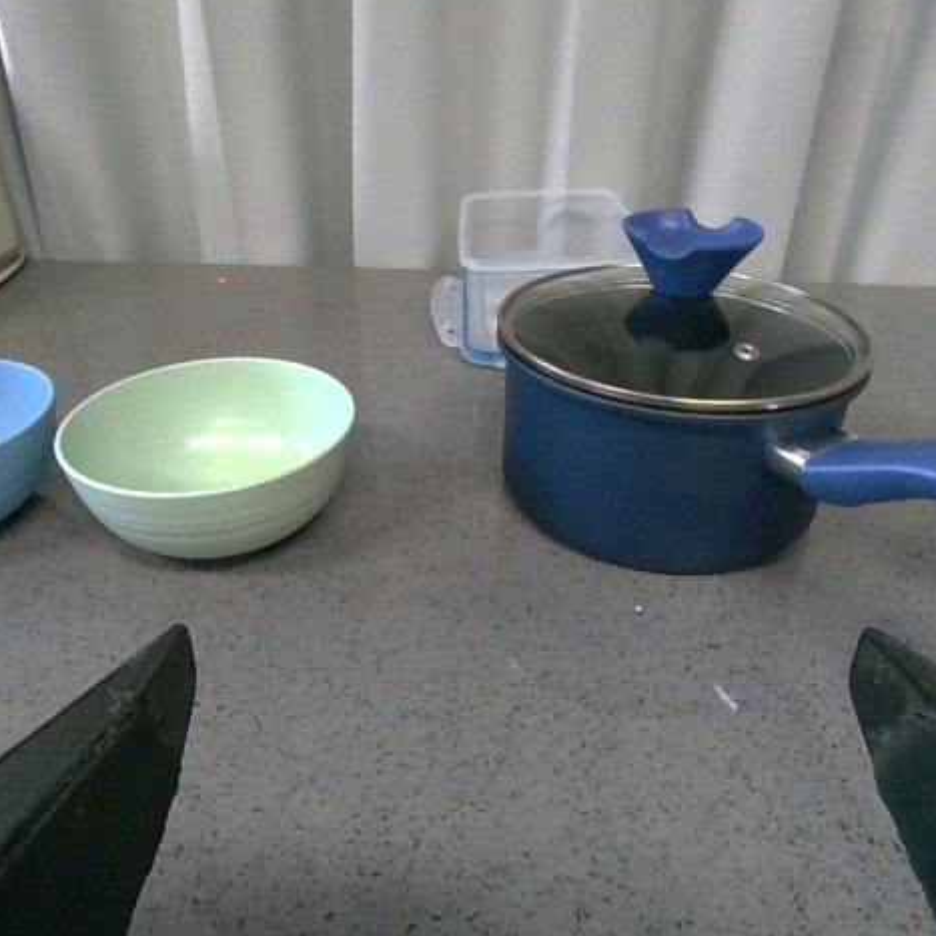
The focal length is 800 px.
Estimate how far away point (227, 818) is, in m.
0.25
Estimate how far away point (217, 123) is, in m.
0.68
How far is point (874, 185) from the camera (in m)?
0.69
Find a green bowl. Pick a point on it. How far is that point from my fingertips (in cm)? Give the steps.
Where the fingertips would meet: at (504, 648), depth: about 10.0 cm
Green bowl: at (203, 459), depth: about 41.7 cm
Ahead = object depth - fingertip depth = 41.7 - 10.0 = 31.7 cm
Right of the fingertips: about -13.2 cm
Down from the fingertips: about -2.7 cm
Distance = sqrt(ahead^2 + right^2 + down^2) = sqrt(31.7^2 + (-13.2)^2 + (-2.7)^2) = 34.4 cm
